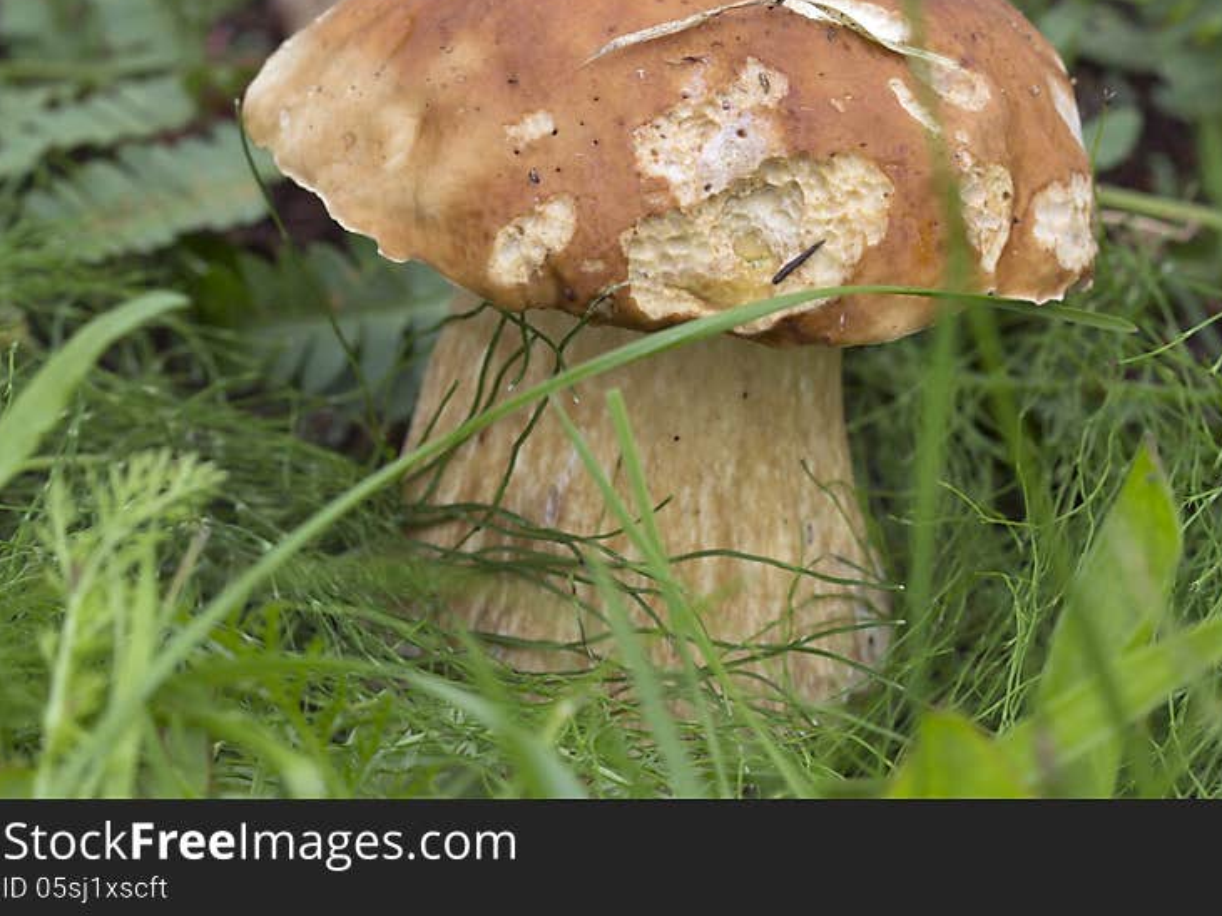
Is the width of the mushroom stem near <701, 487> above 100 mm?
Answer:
Nope
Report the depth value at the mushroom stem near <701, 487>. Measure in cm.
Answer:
37.6
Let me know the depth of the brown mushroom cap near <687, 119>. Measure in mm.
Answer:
331
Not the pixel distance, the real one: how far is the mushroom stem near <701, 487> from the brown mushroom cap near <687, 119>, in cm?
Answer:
7.4
